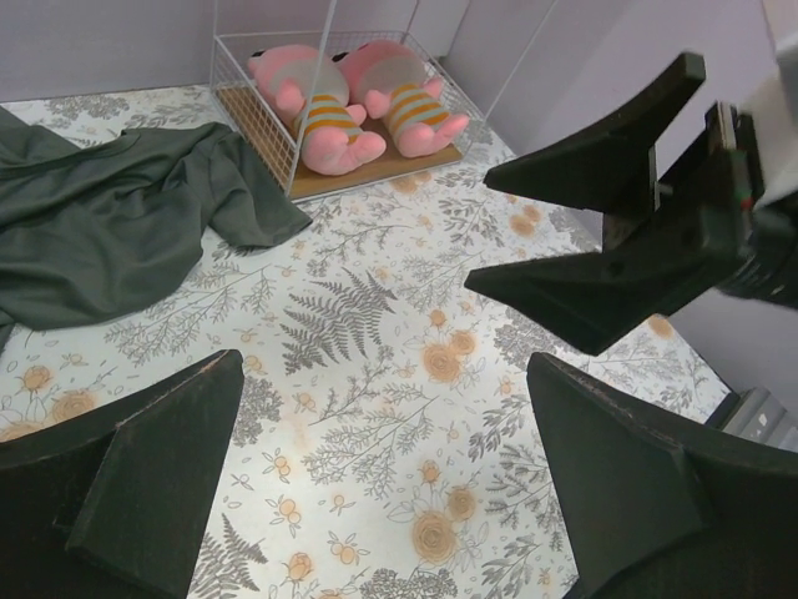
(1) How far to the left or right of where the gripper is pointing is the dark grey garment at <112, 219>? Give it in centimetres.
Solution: Left 26.2 cm.
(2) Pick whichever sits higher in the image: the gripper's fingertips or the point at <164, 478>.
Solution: The gripper's fingertips.
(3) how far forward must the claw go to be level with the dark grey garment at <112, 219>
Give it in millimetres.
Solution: 272 mm.
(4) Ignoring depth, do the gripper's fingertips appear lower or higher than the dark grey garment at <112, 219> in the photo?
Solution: Lower.
